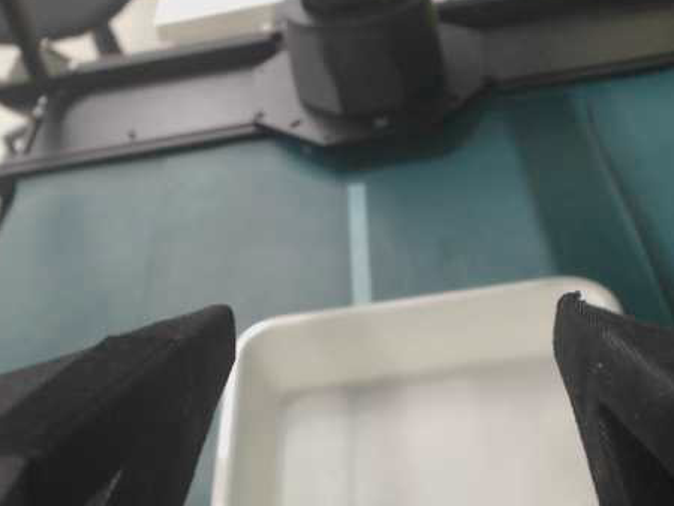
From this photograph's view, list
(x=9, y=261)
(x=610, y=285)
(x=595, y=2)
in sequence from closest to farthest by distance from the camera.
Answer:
(x=610, y=285), (x=9, y=261), (x=595, y=2)

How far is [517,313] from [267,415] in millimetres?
150

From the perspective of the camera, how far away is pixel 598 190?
2.139 ft

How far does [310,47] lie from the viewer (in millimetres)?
731

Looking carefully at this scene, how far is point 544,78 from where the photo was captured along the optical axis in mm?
770

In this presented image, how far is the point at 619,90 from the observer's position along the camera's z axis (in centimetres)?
74.4

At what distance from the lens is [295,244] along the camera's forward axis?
0.661 m

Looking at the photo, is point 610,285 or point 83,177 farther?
point 83,177

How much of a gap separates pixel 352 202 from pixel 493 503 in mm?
277

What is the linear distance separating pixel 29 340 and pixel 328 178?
0.237 meters

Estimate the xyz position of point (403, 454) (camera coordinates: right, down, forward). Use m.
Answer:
(0.035, 0.105, 0.504)

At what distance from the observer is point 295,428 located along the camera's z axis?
0.531 m

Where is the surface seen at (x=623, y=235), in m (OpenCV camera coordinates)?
(0.181, -0.011, 0.612)

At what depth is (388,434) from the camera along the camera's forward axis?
51.6 cm

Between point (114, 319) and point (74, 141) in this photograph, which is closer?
point (114, 319)

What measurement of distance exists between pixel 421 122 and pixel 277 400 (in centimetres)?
27.4

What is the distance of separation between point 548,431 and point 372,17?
34.9 cm

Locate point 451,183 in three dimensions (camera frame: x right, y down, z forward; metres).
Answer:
(0.081, -0.049, 0.686)

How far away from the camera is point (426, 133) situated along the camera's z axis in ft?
2.428

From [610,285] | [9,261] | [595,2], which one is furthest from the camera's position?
[595,2]

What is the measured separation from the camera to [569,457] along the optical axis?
0.484m

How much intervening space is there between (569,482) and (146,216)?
0.379 meters
